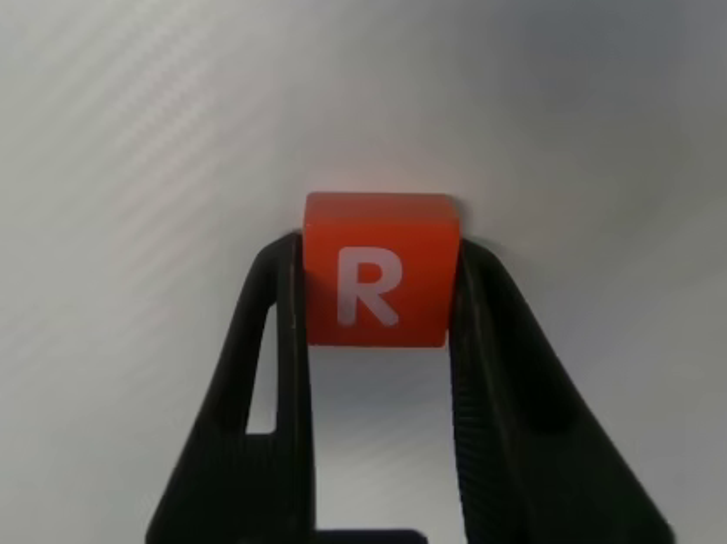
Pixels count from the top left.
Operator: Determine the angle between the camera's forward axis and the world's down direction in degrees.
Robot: 28
